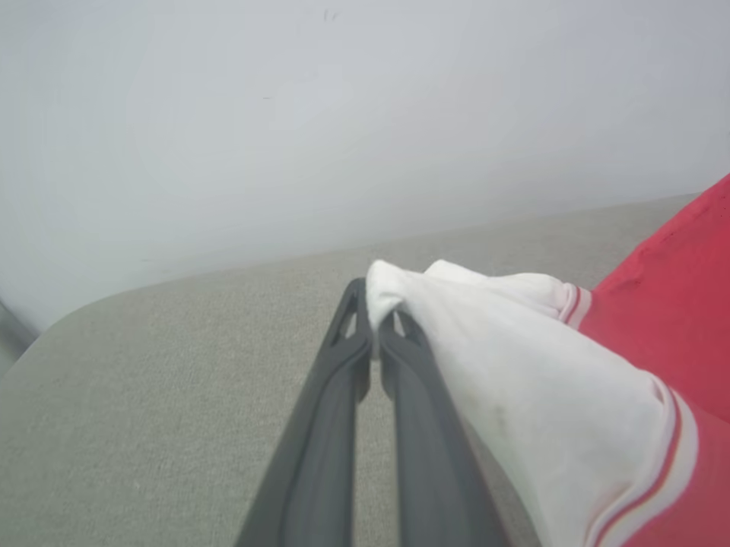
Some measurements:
Input: Which is closer: point (180, 124), point (210, 346)? Reply in plain English.
Output: Comparing point (180, 124) with point (210, 346), the nearer to the camera is point (210, 346).
Input: Point (30, 447) and point (396, 155): which is further from the camera? Reply in plain English.
Output: From the camera's viewpoint, the farther of point (30, 447) and point (396, 155) is point (396, 155).
Input: Estimate the distance from the camera to point (6, 106). Use centimetres. Reply in plain English.
Output: From where the picture was taken, point (6, 106) is about 50.9cm away.
Input: How far would I have to move to get from point (30, 447) to point (210, 346) in a straight line (centimetres)? Reply in plain English.
Output: A string stretched from point (30, 447) to point (210, 346) would measure 15.0cm.
Input: What depth does the camera see point (299, 260) at (centimetres)? Reply in plain English.
Output: Seen from the camera, point (299, 260) lies at a depth of 47.8cm.
Input: If I'm looking through this camera, how far away is point (138, 387) (centimetres)? Reply in plain English.
Output: Measured from the camera, point (138, 387) is 33.0cm away.
Input: Could you tell me how far apart point (396, 155) and point (6, 106) really are (centimetres)? Reply in plain English.
Output: Point (6, 106) lies at a distance from point (396, 155) of about 55.3cm.
